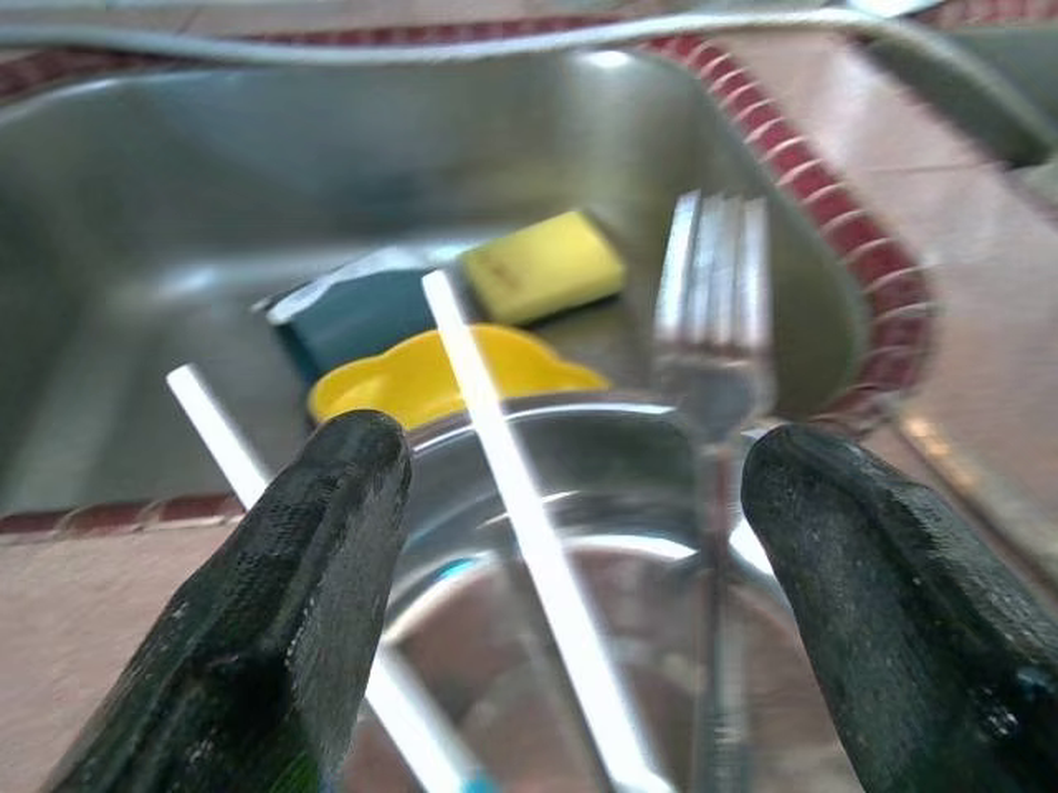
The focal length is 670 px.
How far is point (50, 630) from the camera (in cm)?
14.1
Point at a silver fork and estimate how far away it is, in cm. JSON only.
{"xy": [714, 296], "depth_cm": 15.2}
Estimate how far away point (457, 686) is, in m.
0.120
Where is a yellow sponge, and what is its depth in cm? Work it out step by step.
Pixel: (556, 265)
Edges: (478, 295), (609, 245)
Apparent size = sqrt((609 - 478)^2 + (295 - 245)^2) = 140 px
Actual size ≈ 9.4 cm
Distance = focal length * actual size / apparent size = 670 * 9.4 / 140 = 45.0 cm
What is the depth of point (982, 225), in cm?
24.0
